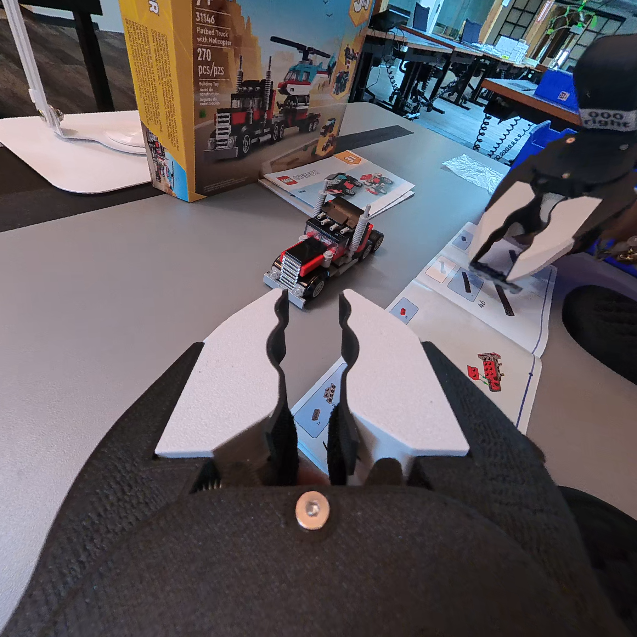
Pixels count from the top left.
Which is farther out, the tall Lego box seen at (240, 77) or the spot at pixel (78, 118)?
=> The spot at pixel (78, 118)
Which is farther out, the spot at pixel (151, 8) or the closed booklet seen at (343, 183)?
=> The closed booklet seen at (343, 183)
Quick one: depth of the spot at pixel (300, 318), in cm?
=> 21.6 cm
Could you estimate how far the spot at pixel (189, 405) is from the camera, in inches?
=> 2.8 in
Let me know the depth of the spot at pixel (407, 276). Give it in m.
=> 0.283 m
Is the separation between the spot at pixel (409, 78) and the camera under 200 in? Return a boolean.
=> True
